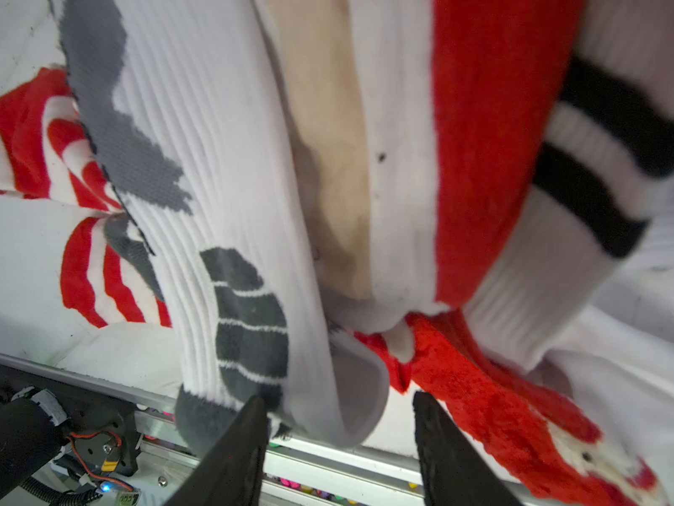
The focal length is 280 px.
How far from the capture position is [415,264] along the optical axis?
6.7cm

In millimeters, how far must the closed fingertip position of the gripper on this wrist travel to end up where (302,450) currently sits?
145

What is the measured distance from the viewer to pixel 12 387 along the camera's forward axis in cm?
28.5

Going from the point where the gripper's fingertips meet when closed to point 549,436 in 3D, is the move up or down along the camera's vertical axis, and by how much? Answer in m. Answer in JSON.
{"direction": "down", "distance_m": 0.026}

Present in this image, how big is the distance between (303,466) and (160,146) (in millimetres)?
220

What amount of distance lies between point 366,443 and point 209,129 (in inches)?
7.64

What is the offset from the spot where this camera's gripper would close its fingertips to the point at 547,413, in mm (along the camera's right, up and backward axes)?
(74, -4, -5)

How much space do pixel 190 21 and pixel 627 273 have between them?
0.189 metres

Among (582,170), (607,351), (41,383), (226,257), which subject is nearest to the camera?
(582,170)

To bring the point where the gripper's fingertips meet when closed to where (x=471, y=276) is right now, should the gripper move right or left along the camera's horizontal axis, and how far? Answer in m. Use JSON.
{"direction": "right", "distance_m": 0.034}

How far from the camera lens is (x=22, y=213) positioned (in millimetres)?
230

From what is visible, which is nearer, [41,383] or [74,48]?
[74,48]

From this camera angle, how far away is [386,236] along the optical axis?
6.6cm

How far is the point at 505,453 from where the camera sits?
14.4 centimetres

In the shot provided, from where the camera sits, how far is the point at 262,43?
0.063 metres

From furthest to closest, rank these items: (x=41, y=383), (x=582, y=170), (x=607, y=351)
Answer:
(x=41, y=383) > (x=607, y=351) > (x=582, y=170)

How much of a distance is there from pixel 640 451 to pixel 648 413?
0.049ft

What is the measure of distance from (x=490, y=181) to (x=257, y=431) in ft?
0.287

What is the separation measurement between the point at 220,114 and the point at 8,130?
150 millimetres

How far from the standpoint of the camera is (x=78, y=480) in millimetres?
301

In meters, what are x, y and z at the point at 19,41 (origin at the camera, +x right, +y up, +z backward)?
(-0.215, 0.134, -0.190)

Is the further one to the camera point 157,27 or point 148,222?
point 148,222

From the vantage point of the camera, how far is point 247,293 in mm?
83

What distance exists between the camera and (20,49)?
0.191m

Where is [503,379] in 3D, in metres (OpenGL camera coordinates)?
(0.060, -0.042, -0.102)

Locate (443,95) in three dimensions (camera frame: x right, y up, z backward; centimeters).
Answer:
(2.0, 2.7, -5.2)
